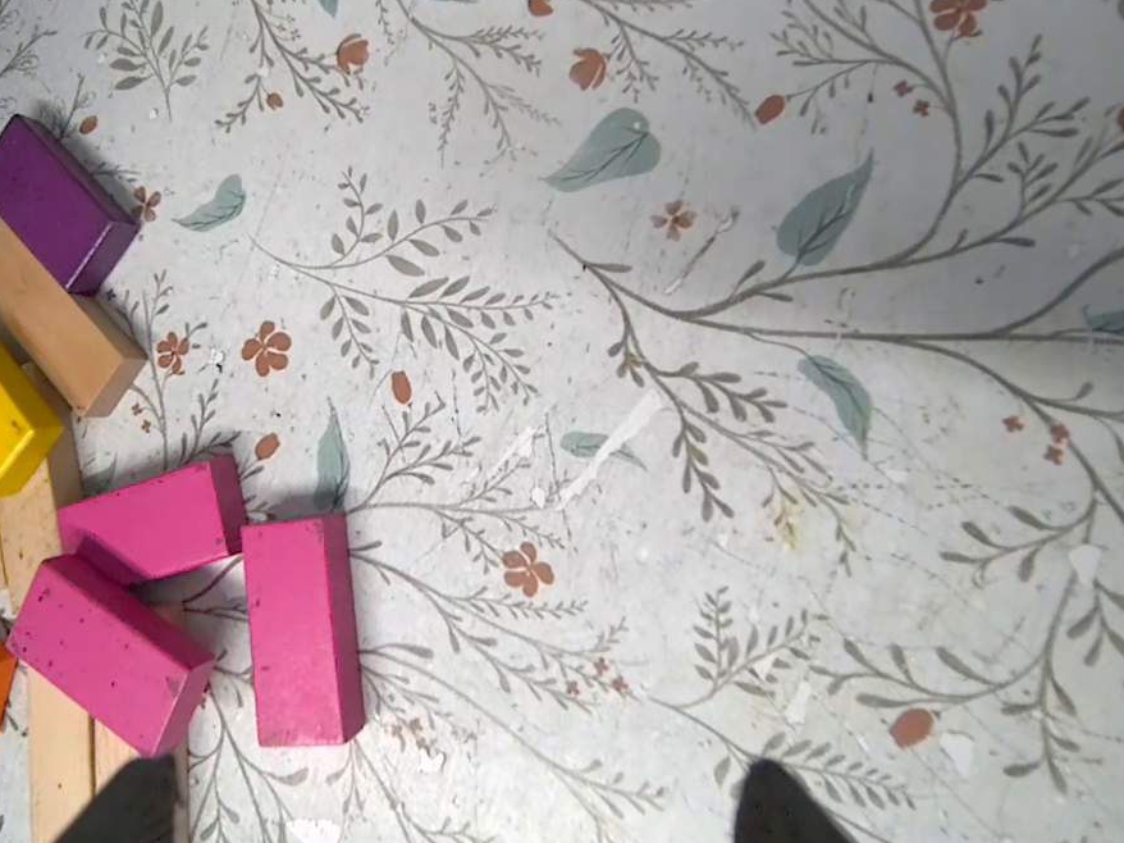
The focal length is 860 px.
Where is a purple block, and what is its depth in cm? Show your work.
Position in the image: (76, 229)
Edges: (20, 238), (87, 171)
Size in pixels = sqrt((87 - 20)^2 + (238 - 171)^2) = 95 px
Real size: about 3.3 cm
Depth = focal length * real size / size in pixels = 860 * 3.3 / 95 = 29.9 cm
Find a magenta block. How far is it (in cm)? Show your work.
Position in the image: (92, 641)
Edges: (28, 595), (191, 714)
Size in pixels = sqrt((191 - 28)^2 + (714 - 595)^2) = 202 px
Real size: about 6.2 cm
Depth = focal length * real size / size in pixels = 860 * 6.2 / 202 = 26.4 cm
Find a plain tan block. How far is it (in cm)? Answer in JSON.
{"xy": [83, 347], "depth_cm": 28.7}
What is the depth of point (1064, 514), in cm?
20.9
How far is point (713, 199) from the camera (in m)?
0.24
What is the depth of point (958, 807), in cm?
21.0
